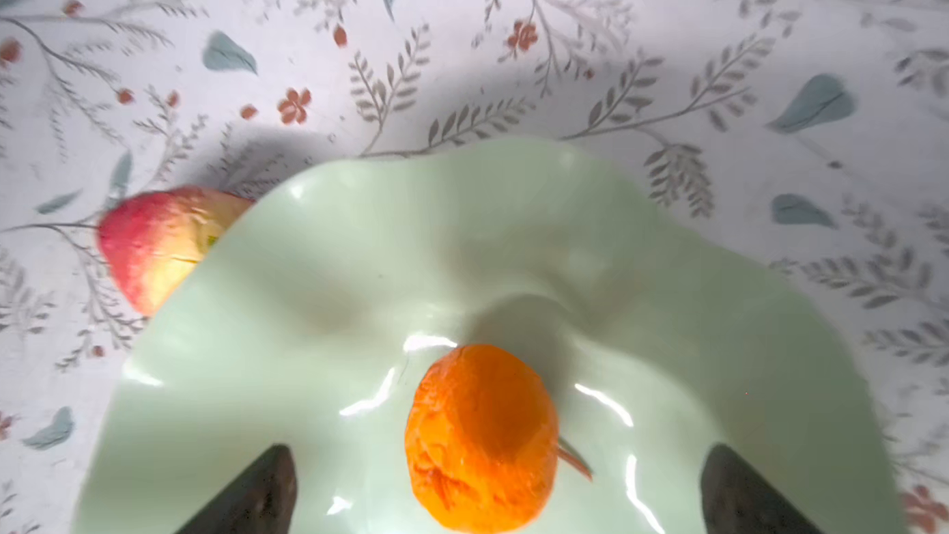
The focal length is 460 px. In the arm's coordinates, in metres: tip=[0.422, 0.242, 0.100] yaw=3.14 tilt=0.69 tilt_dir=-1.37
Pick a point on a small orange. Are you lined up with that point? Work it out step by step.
Small orange: pixel (486, 451)
Where the gripper would land if lowered vertically: (519, 429)
Offset right in the picture ≈ -0.009 m
Offset up in the picture ≈ -0.005 m
Picture right, in the arm's axes = (cos(yaw), sin(yaw)) = (cos(3.14), sin(3.14)) = (-1.000, 0.002)
Picture up, in the arm's axes = (-sin(yaw), cos(yaw)) = (-0.002, -1.000)
Move = offset right * picture right + offset up * picture up = -0.009 * (-1.000, 0.002) + (-0.005) * (-0.002, -1.000) = (0.009, 0.005) m
Target = tip + move = (0.422, 0.242) + (0.009, 0.005) = (0.431, 0.247) m
Distance to move = sqrt(0.009^2 + 0.005^2) = 0.010 m
Lined up (within 0.02 m)? 0.010 < 0.02, so yes
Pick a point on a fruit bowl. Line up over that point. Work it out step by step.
Fruit bowl: pixel (504, 244)
Where the gripper would land if lowered vertically: (519, 429)
Offset right in the picture ≈ -0.005 m
Offset up in the picture ≈ 0.051 m
Picture right, in the arm's axes = (cos(yaw), sin(yaw)) = (cos(3.14), sin(3.14)) = (-1.000, 0.002)
Picture up, in the arm's axes = (-sin(yaw), cos(yaw)) = (-0.002, -1.000)
Move = offset right * picture right + offset up * picture up = -0.005 * (-1.000, 0.002) + 0.051 * (-0.002, -1.000) = (0.005, -0.051) m
Target = tip + move = (0.422, 0.242) + (0.005, -0.051) = (0.427, 0.191) m
Distance to move = sqrt(0.005^2 + (-0.051)^2) = 0.051 m
Lined up to begin with (within 0.02 m)? 0.051 >= 0.02, so no
